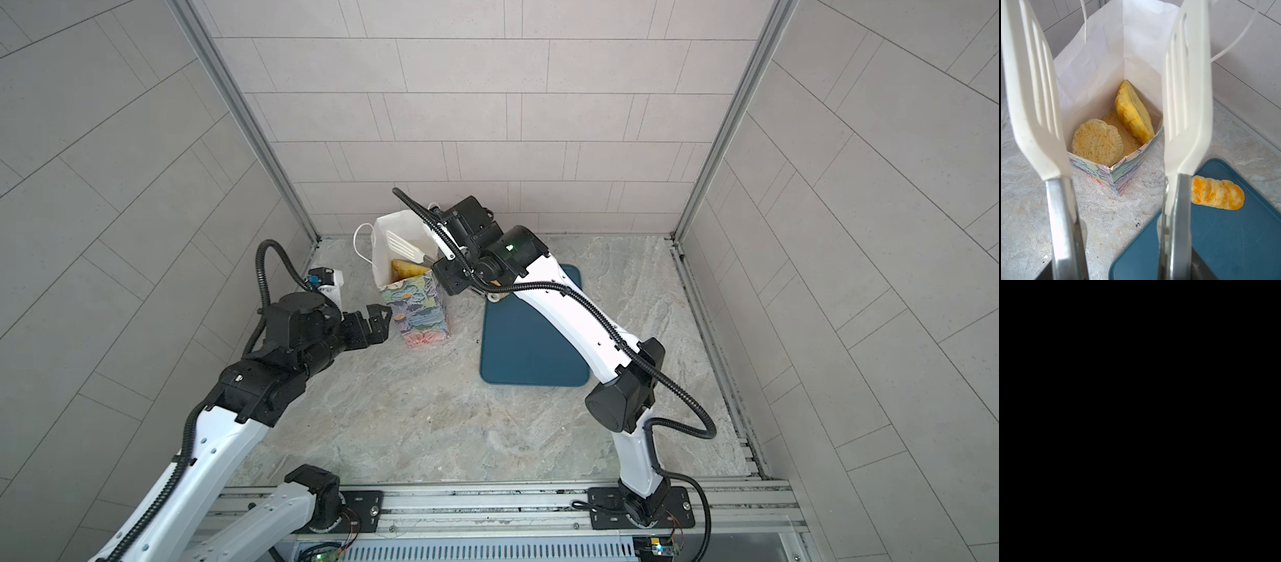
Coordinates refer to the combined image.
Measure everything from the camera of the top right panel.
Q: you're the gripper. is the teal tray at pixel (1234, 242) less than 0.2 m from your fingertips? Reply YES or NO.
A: NO
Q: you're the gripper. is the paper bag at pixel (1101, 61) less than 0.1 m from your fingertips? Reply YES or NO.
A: NO
